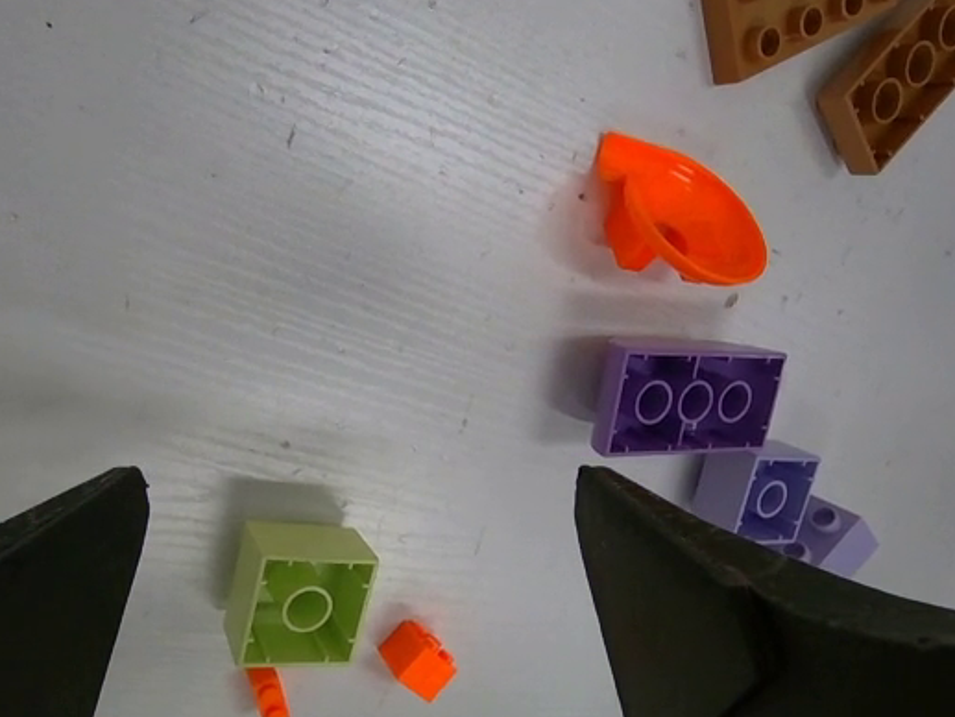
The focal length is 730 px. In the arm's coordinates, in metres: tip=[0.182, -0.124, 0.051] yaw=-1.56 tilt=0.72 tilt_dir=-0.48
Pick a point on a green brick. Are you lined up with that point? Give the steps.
Green brick: at (302, 583)
Where the gripper would land if lowered vertically: (296, 423)
Gap right in the picture ≈ -0.005 m
Gap up in the picture ≈ -0.036 m
Picture right, in the arm's axes = (cos(yaw), sin(yaw)) = (cos(-1.56), sin(-1.56)) = (0.011, -1.000)
Picture up, in the arm's axes = (-sin(yaw), cos(yaw)) = (1.000, 0.011)
Move = gap right · picture right + gap up · picture up = -0.005 · (0.011, -1.000) + (-0.036) · (1.000, 0.011) = (-0.036, 0.005) m
New position = tip + move = (0.182, -0.124) + (-0.036, 0.005) = (0.146, -0.119) m
Length of the move = √((-0.036)² + 0.005²) = 0.036 m
Lined up (within 0.02 m)? 0.036 ≥ 0.02, so no
